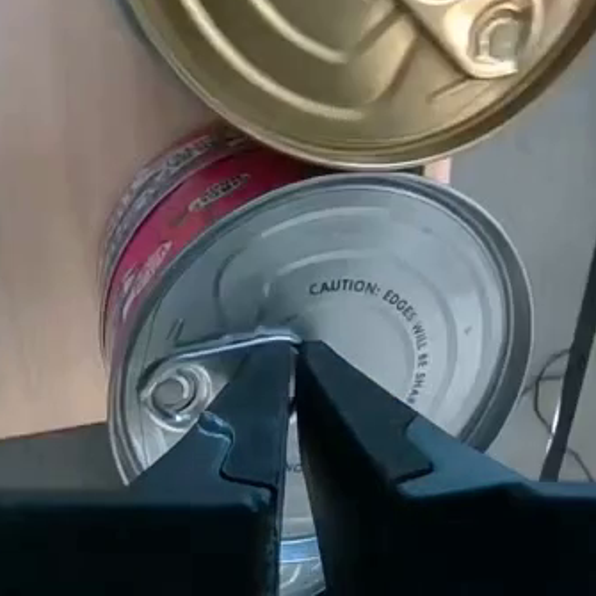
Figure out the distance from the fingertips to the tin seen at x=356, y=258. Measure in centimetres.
The tin seen at x=356, y=258 sits 2.5 centimetres from the gripper's fingertips.
